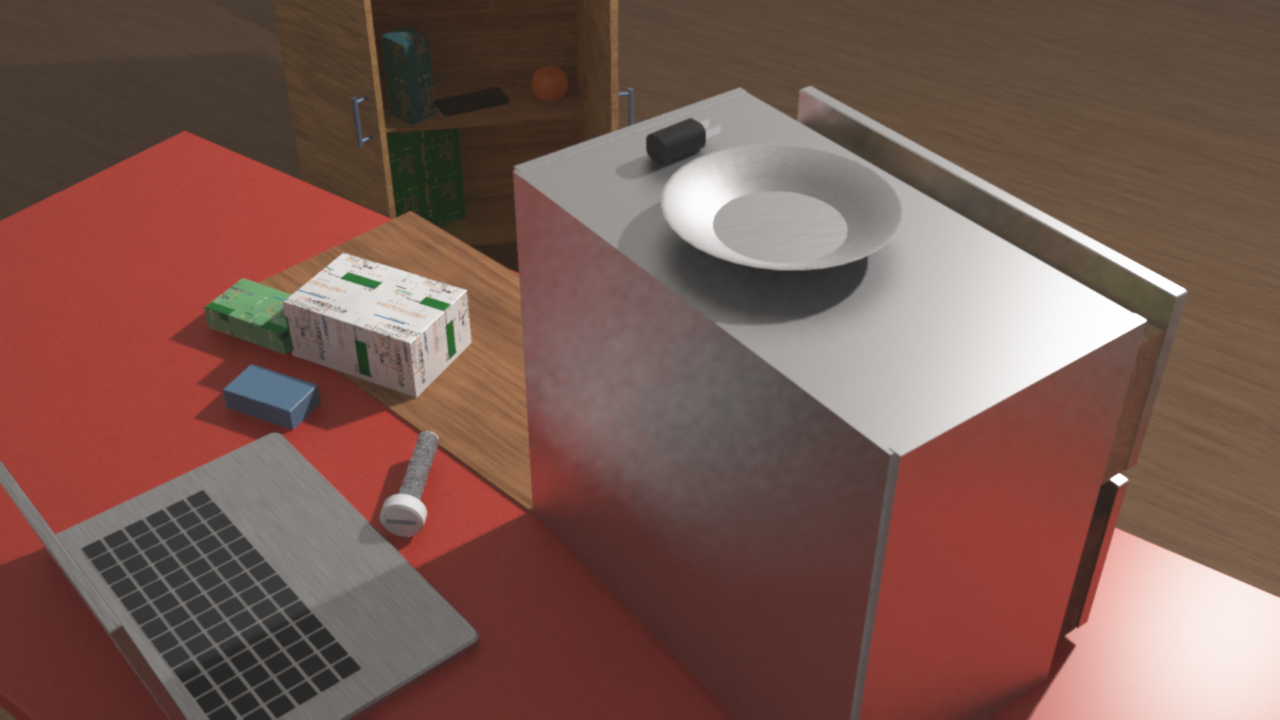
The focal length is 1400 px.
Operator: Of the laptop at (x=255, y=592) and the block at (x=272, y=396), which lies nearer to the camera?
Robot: The laptop.
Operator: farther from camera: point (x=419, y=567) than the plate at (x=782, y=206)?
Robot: Yes.
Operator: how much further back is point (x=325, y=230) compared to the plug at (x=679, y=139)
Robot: 0.57 m.
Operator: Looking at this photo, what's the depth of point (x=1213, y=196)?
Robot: 3.43 m.
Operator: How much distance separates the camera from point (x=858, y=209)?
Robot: 0.96 m.
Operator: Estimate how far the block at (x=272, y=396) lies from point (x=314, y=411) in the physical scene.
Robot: 0.04 m.
